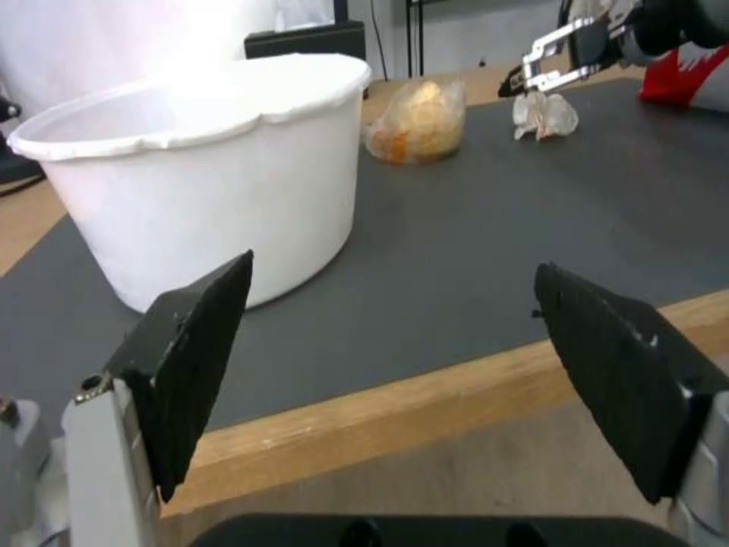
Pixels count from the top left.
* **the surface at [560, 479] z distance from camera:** 96cm
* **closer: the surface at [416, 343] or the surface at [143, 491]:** the surface at [143, 491]
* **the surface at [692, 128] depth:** 39cm
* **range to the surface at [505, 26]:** 329cm
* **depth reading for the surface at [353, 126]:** 24cm
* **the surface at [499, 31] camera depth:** 329cm
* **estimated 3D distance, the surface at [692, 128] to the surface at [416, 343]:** 40cm
